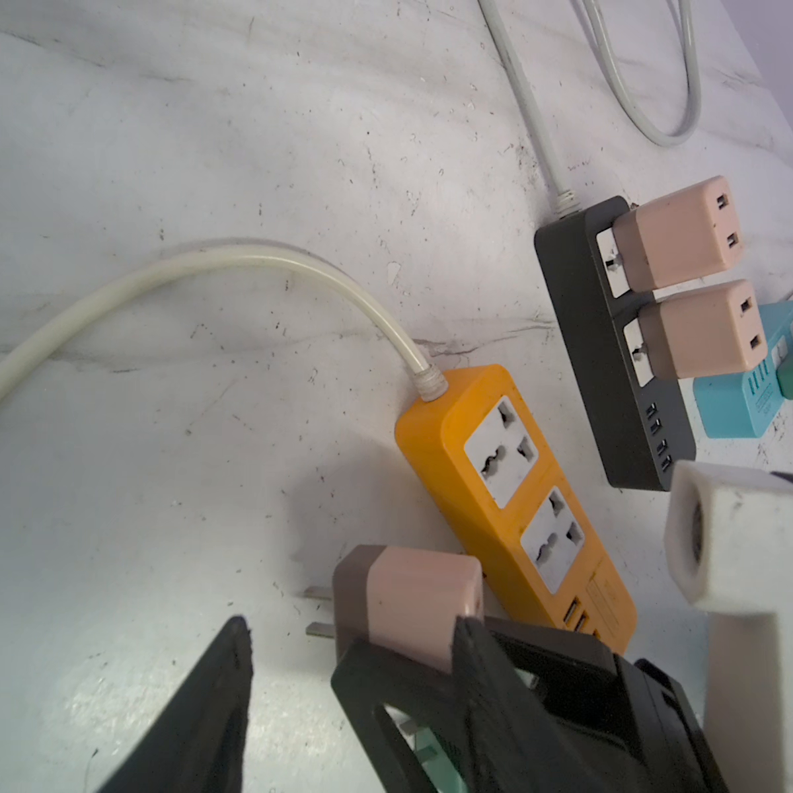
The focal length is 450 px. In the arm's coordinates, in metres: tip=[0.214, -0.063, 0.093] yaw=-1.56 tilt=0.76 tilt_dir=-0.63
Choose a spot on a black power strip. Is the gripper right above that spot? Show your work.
Black power strip: at (641, 425)
Going straight down, the gripper lands at: (246, 562)
Offset right in the image ≈ 0.213 m
Offset up in the image ≈ 0.049 m
Image right, in the arm's axes = (cos(yaw), sin(yaw)) = (cos(-1.56), sin(-1.56)) = (0.011, -1.000)
Image up, in the arm's axes = (-sin(yaw), cos(yaw)) = (1.000, 0.011)
Move = offset right · image right + offset up · image up = 0.213 · (0.011, -1.000) + 0.049 · (1.000, 0.011) = (0.051, -0.212) m
New position = tip + move = (0.214, -0.063) + (0.051, -0.212) = (0.265, -0.275) m
Distance to move = √(0.051² + (-0.212)²) = 0.218 m
Lined up (within 0.02 m)? 0.218 ≥ 0.02, so no
